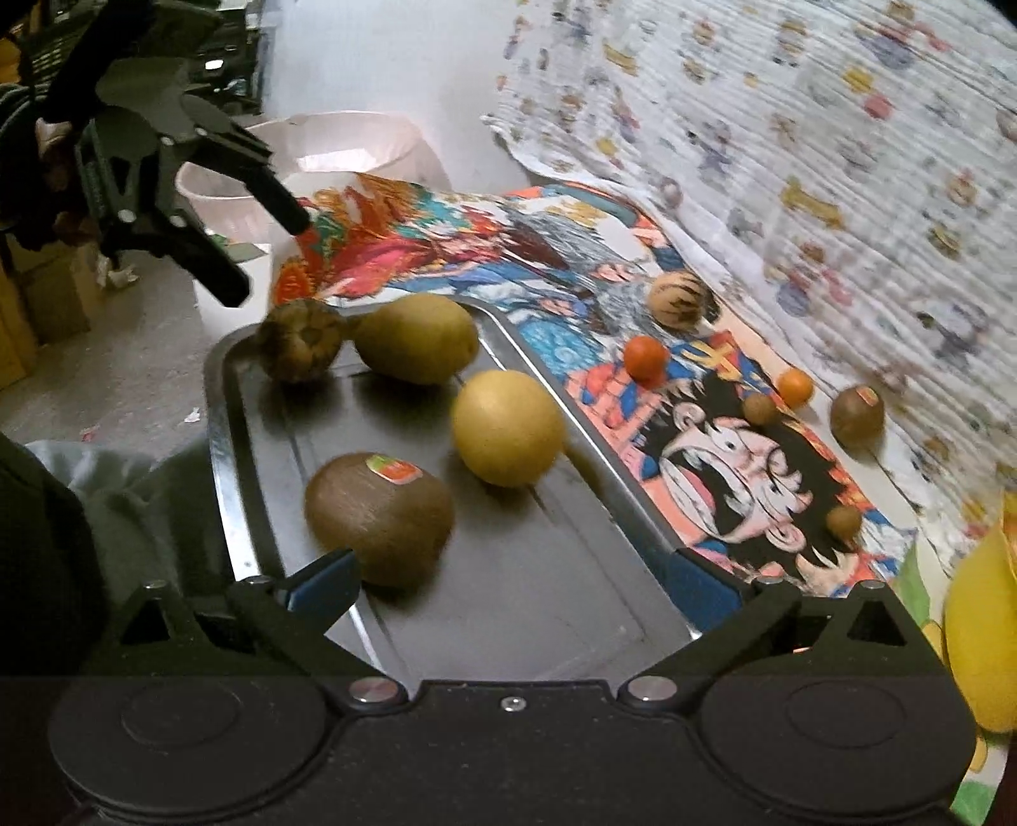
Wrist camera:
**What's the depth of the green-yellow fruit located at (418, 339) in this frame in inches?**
9.9 inches

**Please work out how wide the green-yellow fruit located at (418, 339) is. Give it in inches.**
2.6 inches

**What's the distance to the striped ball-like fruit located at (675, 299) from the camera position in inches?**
14.6 inches

